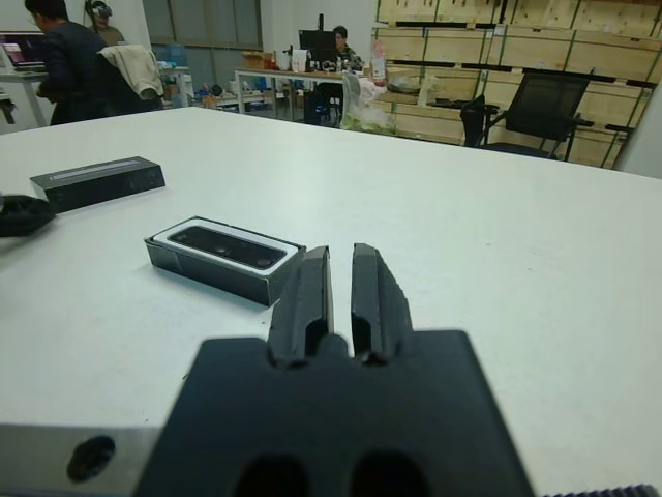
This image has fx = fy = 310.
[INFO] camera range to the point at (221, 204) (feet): 1.1
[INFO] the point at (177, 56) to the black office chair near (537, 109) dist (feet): 12.3
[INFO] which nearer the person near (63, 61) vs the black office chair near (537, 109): person
